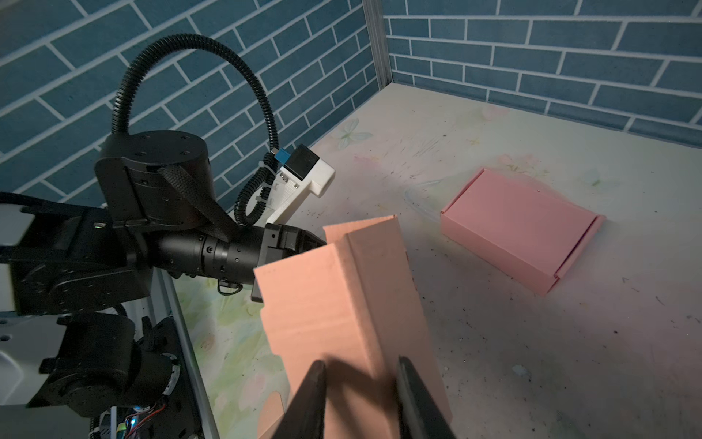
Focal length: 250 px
Question: What's the camera's distance to the worktop at (550,342), in centimeters?
Answer: 27.3 centimetres

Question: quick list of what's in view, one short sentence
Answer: A black and white robot arm, a closed pink box, a peach cardboard piece, dark gripper fingers, a stained pale table and a brick-patterned wall.

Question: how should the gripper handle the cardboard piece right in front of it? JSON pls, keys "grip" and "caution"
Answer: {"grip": "light, even pressure on opposite sides", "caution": "thin card, squeezing hard could crush or crease it"}

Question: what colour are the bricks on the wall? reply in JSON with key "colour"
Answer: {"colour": "blue"}

Question: Using depth, how far is the worktop at (550,342) from the spot at (639,277), in centimeters?
Answer: 12.9 centimetres

Question: Relative to the camera, is the spot at (574,297) nearer than the spot at (402,83)? Write 1 for yes and 0 for no.
Answer: 1

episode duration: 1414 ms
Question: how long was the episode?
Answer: 1414 ms

